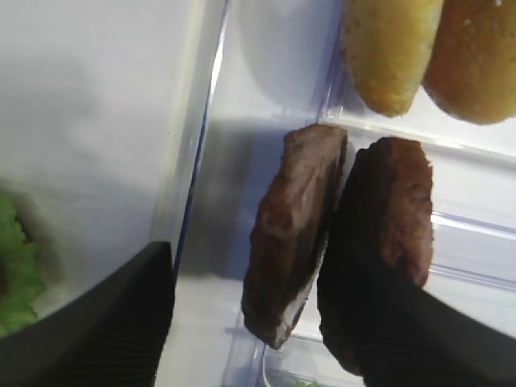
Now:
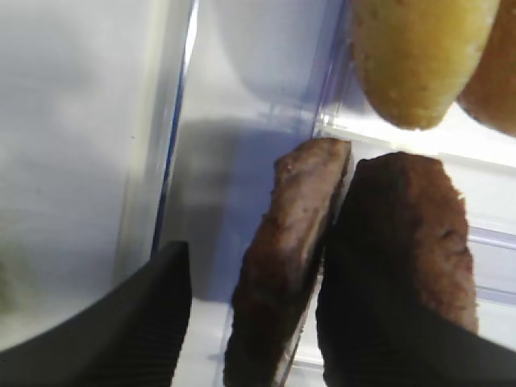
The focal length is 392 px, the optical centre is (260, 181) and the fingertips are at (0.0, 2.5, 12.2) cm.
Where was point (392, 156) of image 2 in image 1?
[382, 139]
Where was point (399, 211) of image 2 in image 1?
[381, 174]
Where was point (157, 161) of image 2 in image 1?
[187, 160]
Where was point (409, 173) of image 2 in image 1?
[391, 147]
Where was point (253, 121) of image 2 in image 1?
[268, 120]
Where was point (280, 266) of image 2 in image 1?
[286, 208]
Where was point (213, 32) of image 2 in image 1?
[238, 49]
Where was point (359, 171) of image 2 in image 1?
[358, 158]
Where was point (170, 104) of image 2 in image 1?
[201, 104]
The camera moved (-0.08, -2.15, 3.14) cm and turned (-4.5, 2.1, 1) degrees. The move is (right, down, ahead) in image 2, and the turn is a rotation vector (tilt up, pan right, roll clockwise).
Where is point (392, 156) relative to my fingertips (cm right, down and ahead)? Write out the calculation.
Match in image 1: (382, 139)
Lens distortion: small
With the camera's turn undone = (382, 139) rotated by (4.5, -2.1, -1) degrees = (367, 106)
Disparity in y = 106 - 156 = -50 px
Pixels from centre = 106 - 181 = -75 px
Depth = (focal length · move down - pixels from centre · move ahead) / disparity = (392 · (-2.15) - (-75) · 3.14) / (-50) = (-842.8 - (-235.5)) / (-50) = -607.3 / (-50) = 12.1 cm
Right of the camera = (x - centre x) · depth / focal length = (392 - 260) · 12.1 / 392 = 4.1 cm
Down from the camera = (y - centre y) · depth / focal length = (156 - 181) · 12.1 / 392 = -0.8 cm
From the fingertips = (right, down, depth) - fingertips = (4.1, -0.8, 12.1) - (0.0, 2.5, 12.2) = (4.1, -3.3, -0.1) cm
If I closed now, would that point be between the fingertips? no
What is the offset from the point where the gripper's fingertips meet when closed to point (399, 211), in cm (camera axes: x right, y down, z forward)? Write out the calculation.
Match in image 1: (381, 174)
Lens distortion: small
With the camera's turn undone = (381, 174) rotated by (4.5, -2.1, -1) degrees = (366, 141)
Disparity in y = 141 - 211 = -70 px
Pixels from centre = 141 - 181 = -40 px
Depth = (focal length · move down - pixels from centre · move ahead) / disparity = (392 · (-2.15) - (-40) · 3.14) / (-70) = (-842.8 - (-125.6)) / (-70) = -717.2 / (-70) = 10.2 cm
Right of the camera = (x - centre x) · depth / focal length = (399 - 260) · 10.2 / 392 = 3.6 cm
Down from the camera = (y - centre y) · depth / focal length = (211 - 181) · 10.2 / 392 = 0.8 cm
From the fingertips = (right, down, depth) - fingertips = (3.6, 0.8, 10.2) - (0.0, 2.5, 12.2) = (3.6, -1.7, -2.0) cm
If I closed now, would that point be between the fingertips? no
